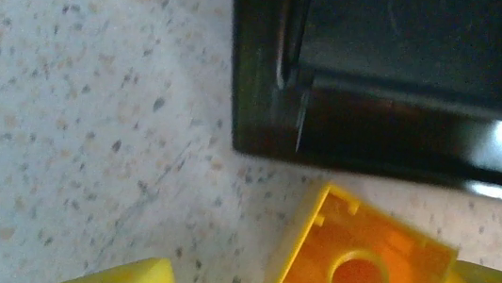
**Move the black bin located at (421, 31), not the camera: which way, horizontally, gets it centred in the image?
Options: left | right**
left

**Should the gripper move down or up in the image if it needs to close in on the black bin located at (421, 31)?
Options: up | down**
up

